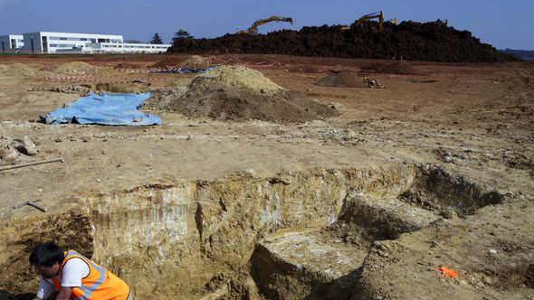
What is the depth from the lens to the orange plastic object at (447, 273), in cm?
392.6
